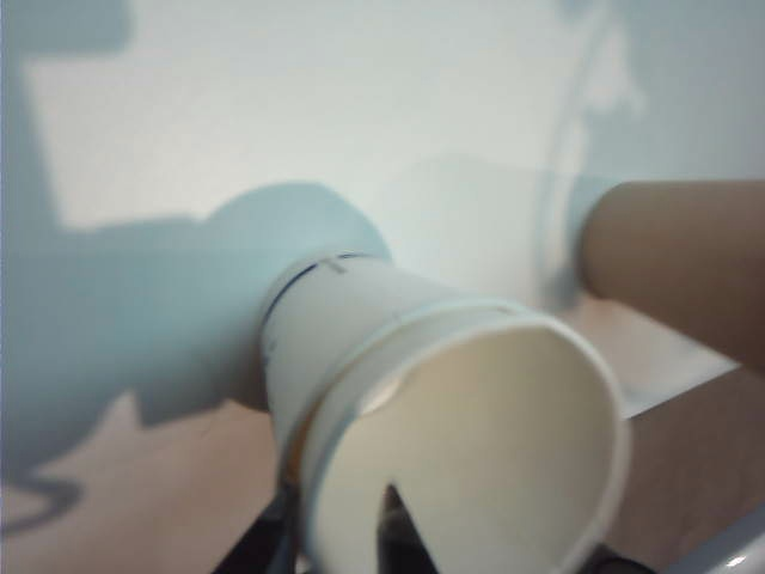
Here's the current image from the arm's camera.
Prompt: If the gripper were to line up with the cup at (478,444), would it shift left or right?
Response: right

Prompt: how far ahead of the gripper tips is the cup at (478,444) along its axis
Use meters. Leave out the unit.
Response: 0.055

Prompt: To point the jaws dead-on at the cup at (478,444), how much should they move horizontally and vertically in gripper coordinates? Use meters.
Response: 0.034 to the right / 0.040 down

